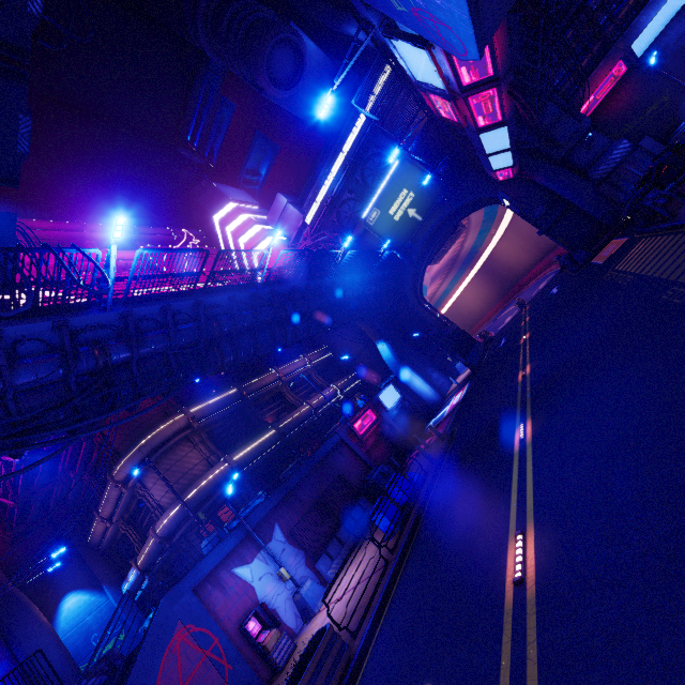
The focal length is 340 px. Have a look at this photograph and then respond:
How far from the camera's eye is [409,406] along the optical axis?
31.5m

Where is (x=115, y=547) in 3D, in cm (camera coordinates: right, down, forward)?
(-1824, 1644, 2747)

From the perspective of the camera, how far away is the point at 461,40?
808 cm

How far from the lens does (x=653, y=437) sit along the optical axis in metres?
5.83

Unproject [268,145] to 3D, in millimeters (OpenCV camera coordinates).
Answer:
(-11036, -29297, 50812)

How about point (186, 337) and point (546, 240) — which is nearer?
point (186, 337)

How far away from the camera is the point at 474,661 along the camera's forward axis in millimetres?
5352

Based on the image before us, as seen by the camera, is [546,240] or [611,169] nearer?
[611,169]

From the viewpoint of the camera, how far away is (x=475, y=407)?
18.9 meters

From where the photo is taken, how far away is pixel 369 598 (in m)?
9.94

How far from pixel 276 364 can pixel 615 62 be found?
121 ft

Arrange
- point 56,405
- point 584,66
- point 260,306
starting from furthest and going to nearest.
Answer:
point 584,66
point 260,306
point 56,405

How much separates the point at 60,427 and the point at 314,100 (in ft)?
162

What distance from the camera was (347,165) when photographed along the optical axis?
1496 inches

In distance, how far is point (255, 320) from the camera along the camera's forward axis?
17.8m

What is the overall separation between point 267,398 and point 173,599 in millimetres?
19281

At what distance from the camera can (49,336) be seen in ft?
34.1

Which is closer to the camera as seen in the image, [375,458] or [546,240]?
[375,458]

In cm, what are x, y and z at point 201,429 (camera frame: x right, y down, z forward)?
(-1013, 628, 2466)

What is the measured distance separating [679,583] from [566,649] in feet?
5.14

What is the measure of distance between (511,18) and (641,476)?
82.1 feet

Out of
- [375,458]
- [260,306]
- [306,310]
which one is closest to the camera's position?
[260,306]

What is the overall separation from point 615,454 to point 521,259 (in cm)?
5069
